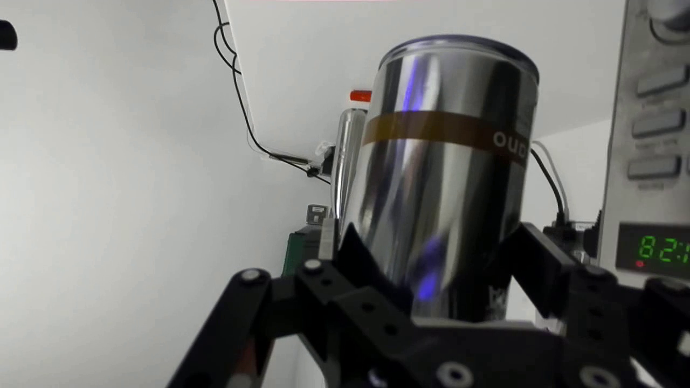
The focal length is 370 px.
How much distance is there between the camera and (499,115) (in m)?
0.134

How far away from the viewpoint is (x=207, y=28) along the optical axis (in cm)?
163.6

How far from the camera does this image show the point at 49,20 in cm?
144.8

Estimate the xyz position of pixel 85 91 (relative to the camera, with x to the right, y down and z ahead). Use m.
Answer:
(-1.019, -0.408, 1.481)

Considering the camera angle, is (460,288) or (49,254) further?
(49,254)

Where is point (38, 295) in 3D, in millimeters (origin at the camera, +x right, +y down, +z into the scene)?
(-1167, 394, 1430)

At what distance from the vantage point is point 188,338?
5.149 feet

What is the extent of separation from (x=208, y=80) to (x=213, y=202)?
0.536m

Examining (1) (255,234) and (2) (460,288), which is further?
(1) (255,234)

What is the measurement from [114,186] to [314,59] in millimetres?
1329

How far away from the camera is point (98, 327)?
149.2cm

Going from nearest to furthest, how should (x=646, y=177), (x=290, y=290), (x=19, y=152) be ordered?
(x=290, y=290), (x=646, y=177), (x=19, y=152)

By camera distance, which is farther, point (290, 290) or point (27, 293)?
point (27, 293)

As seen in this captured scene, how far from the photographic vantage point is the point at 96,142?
1489 mm

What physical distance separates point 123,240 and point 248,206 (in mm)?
518

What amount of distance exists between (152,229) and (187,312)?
37.9 cm

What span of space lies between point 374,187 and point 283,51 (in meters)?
0.432

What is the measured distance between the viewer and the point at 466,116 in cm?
13.2

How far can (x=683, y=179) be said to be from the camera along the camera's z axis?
16.6 centimetres

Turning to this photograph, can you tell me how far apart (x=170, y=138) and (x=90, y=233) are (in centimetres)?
49.3

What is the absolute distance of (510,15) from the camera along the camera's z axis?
35.5 cm

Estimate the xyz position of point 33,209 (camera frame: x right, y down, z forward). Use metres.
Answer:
(-1.180, 0.061, 1.426)

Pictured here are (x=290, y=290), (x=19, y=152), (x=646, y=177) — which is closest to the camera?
(x=290, y=290)
